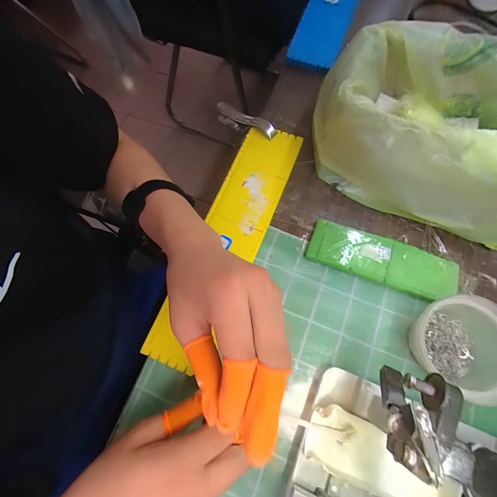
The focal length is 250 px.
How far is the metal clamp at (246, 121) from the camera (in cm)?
40.9
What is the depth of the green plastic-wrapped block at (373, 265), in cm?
32.3
